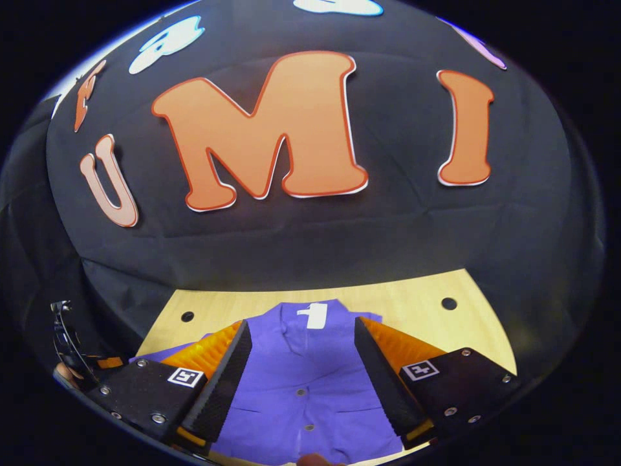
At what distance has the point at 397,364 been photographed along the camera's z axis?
7.8 centimetres

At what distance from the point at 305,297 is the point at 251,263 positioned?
22.7cm

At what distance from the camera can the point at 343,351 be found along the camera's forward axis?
0.425 m

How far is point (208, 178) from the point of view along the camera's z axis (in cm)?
34.7

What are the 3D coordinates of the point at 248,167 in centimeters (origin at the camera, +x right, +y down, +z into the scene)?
(-10.5, -13.1, 33.5)

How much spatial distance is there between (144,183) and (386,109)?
1.680 ft

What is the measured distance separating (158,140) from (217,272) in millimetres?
443

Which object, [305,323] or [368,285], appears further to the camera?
[368,285]

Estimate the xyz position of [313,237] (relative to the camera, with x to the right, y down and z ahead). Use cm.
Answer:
(0.7, 1.2, 46.6)

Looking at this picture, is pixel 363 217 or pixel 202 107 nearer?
pixel 202 107

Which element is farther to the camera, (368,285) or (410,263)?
(368,285)

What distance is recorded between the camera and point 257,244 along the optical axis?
483mm

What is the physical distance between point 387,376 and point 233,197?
1.284ft

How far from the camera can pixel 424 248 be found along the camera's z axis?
1.652ft

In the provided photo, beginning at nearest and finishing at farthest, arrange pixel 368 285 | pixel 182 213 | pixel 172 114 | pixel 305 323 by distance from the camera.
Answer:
pixel 172 114, pixel 182 213, pixel 305 323, pixel 368 285

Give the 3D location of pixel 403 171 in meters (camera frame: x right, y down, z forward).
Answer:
(0.175, -0.130, 0.345)

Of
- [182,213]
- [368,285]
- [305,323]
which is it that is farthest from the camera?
[368,285]

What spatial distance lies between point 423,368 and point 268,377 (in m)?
0.443

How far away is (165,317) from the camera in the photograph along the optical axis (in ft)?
1.853

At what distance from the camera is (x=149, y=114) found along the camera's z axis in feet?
0.801

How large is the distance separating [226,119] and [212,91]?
2.65 inches

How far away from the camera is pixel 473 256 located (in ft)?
1.766

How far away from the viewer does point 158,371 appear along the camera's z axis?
5.4cm
